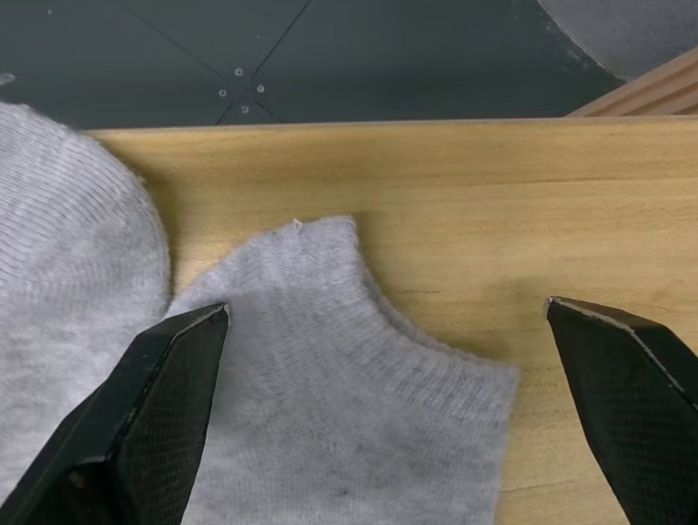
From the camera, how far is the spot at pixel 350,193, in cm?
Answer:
10.9 cm
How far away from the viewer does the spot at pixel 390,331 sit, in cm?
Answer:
10.7 cm
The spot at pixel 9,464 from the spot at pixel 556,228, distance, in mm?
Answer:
139 mm
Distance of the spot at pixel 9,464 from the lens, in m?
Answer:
0.099 m
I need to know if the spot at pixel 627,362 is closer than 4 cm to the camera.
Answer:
Nope
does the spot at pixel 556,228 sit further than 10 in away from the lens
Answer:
Nope
